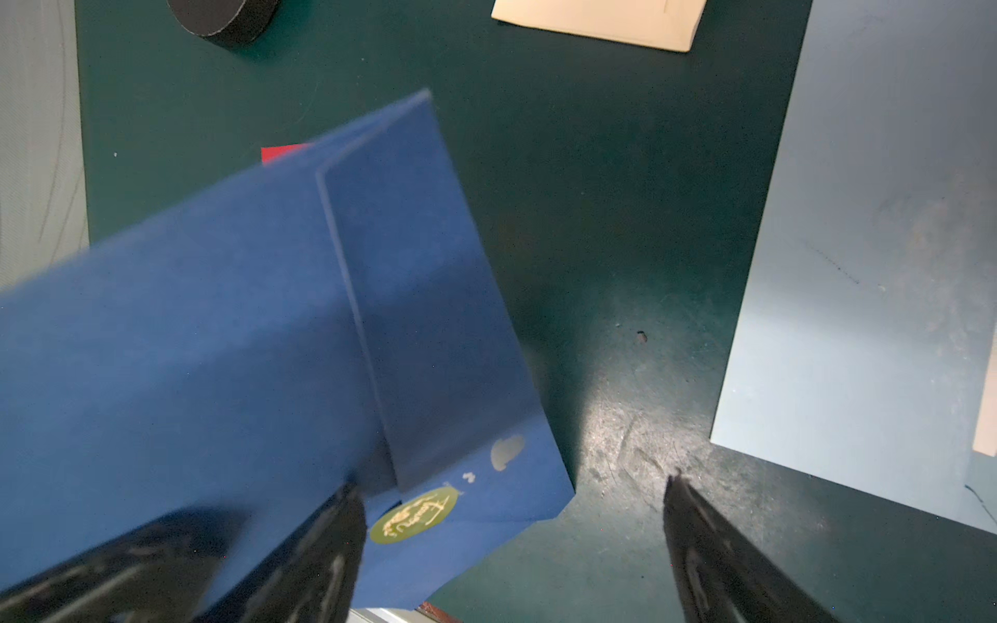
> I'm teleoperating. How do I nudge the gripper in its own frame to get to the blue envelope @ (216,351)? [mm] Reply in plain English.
You'd move 53 millimeters left, 53 millimeters up and 10 millimeters back.
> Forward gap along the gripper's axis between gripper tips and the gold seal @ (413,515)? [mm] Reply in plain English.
Estimated 17 millimeters.
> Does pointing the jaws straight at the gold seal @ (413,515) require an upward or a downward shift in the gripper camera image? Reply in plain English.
Down from the camera's view.
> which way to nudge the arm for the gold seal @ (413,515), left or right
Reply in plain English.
Going by the photo, left.
